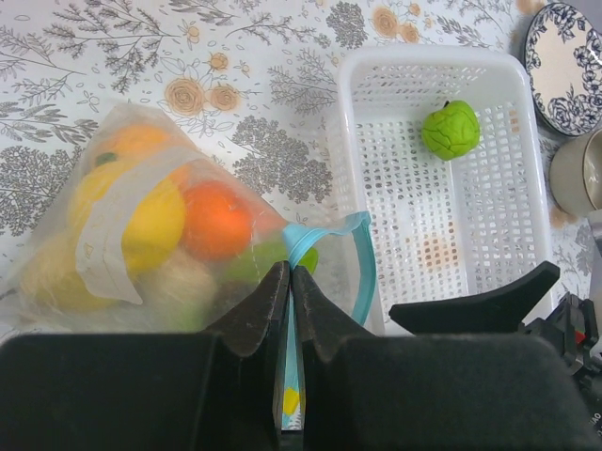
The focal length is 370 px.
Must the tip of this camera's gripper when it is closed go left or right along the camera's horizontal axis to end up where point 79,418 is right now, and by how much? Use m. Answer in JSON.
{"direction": "left", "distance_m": 0.016}

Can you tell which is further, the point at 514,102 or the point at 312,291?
the point at 514,102

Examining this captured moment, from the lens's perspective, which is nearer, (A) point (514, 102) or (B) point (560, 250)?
(A) point (514, 102)

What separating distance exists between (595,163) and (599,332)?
59.7 centimetres

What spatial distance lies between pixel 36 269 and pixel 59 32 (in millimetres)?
218

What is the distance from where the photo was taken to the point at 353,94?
40.0 centimetres

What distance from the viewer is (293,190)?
0.424 meters

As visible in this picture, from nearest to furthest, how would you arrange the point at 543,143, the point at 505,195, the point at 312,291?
the point at 312,291
the point at 505,195
the point at 543,143

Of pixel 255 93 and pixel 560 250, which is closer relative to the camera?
pixel 255 93

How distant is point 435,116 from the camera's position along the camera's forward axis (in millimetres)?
447

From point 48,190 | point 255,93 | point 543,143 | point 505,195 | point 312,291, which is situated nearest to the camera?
point 312,291

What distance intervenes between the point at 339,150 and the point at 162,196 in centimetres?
19.9

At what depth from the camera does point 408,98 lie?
0.444 m

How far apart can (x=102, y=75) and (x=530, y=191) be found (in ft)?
1.606

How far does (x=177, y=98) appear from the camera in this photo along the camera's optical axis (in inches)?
14.81

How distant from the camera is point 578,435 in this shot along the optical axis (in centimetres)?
2.9

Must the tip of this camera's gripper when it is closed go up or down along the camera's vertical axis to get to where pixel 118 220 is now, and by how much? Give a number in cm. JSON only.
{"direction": "up", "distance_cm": 2.4}

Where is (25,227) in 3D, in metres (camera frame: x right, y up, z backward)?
(-0.237, 0.001, -0.323)

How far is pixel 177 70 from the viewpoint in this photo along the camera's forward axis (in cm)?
37.6

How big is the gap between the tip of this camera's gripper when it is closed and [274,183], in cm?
27.5

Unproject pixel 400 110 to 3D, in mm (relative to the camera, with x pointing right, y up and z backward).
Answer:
(137, 152, -471)

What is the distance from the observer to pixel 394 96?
432mm

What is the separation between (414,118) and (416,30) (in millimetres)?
127

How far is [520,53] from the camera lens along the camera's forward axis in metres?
0.578

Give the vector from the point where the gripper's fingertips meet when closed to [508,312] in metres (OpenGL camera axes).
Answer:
(0.151, -0.040, -0.105)

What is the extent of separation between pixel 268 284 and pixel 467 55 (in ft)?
1.317

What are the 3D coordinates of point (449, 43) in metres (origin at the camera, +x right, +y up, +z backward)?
(0.223, 0.266, -0.524)
